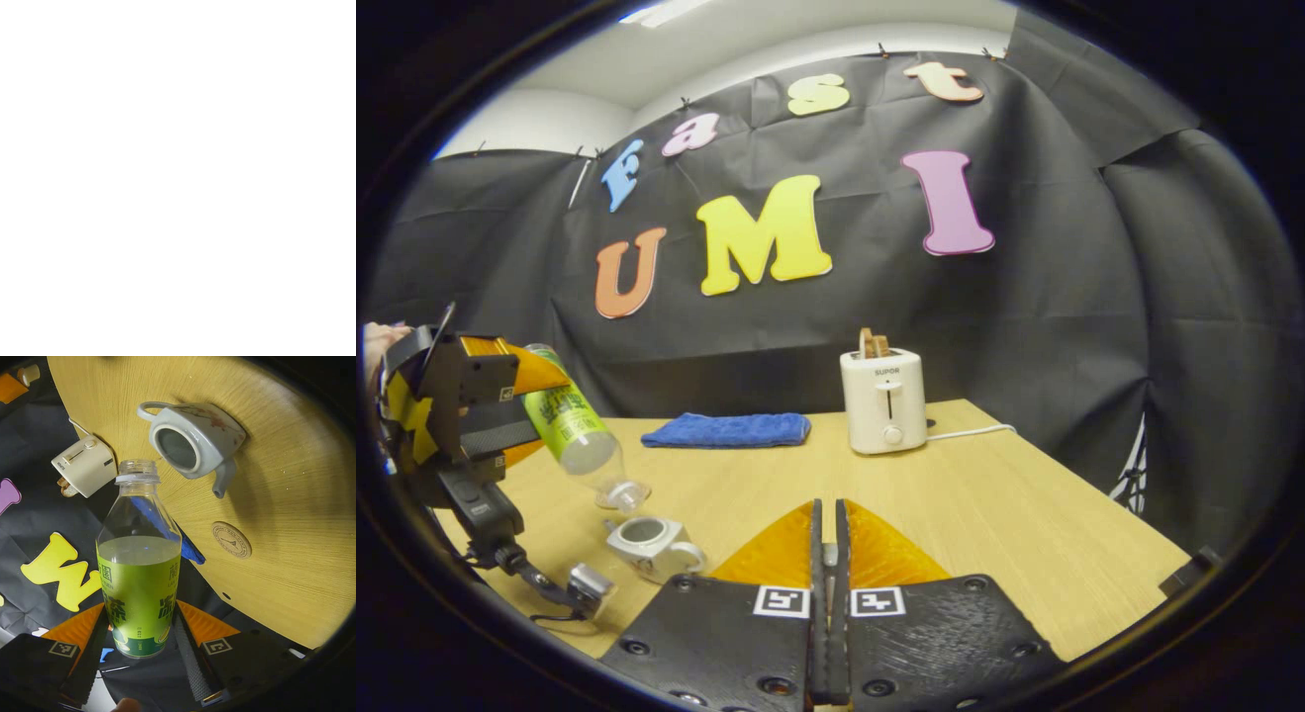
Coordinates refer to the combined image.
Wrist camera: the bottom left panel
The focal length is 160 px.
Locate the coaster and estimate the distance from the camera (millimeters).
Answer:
(231, 540), 312 millimeters

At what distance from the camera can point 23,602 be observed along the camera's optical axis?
419mm

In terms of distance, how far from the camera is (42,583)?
1.499 feet

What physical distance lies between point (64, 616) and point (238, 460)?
0.823 metres

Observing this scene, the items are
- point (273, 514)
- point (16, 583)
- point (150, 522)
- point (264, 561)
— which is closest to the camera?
point (150, 522)

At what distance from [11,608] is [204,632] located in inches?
37.55

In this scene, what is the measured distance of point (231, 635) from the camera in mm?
75

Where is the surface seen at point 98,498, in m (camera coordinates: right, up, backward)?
(-0.282, 0.153, -0.521)

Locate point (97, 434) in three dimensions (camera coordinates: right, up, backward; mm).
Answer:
(-200, 319, -326)

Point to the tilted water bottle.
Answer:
(139, 569)

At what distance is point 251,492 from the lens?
0.179m

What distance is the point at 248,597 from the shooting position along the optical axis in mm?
466

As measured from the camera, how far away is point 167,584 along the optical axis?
9.8 cm

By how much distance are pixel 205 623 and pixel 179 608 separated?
0.030 meters

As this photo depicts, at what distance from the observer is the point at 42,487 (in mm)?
441

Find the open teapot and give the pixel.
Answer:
(194, 443)

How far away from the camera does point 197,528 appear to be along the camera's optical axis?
15.67 inches

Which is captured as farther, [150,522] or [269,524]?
[269,524]

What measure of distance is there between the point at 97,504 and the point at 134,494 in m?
0.512

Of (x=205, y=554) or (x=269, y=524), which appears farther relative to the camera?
(x=205, y=554)
